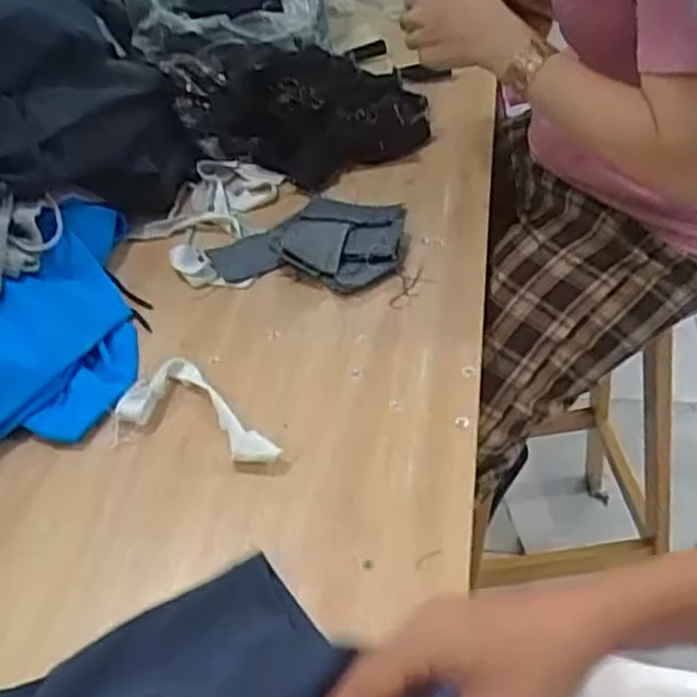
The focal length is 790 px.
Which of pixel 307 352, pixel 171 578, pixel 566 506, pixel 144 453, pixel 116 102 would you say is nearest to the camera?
pixel 171 578

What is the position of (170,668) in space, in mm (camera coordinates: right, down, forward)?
(-114, 205, 504)

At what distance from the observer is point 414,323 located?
771 mm

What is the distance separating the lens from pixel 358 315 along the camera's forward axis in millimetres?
773

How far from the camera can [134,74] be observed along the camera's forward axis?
928 millimetres

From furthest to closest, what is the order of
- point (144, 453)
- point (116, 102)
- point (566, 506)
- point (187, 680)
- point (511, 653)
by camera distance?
point (566, 506)
point (116, 102)
point (144, 453)
point (187, 680)
point (511, 653)

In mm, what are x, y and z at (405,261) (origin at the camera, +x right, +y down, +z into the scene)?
(60, -91, 828)

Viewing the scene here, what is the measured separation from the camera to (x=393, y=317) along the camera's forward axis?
30.50 inches

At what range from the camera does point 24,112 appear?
0.802 meters

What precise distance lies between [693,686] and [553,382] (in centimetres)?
31.0

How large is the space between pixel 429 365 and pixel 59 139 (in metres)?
0.461

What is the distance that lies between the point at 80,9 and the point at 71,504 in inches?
23.14

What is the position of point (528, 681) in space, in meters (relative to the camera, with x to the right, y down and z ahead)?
(0.094, 0.173, 0.410)

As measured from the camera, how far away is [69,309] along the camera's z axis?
0.769 meters

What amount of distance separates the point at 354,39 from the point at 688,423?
3.498 ft

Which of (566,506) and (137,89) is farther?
(566,506)

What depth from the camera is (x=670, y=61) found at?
1.981 feet

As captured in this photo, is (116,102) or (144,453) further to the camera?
(116,102)

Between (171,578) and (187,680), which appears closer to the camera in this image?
(187,680)

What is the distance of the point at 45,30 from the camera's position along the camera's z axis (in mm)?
867

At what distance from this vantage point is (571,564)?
1.173 meters

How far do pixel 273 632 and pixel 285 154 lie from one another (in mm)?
655

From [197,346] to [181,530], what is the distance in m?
0.221
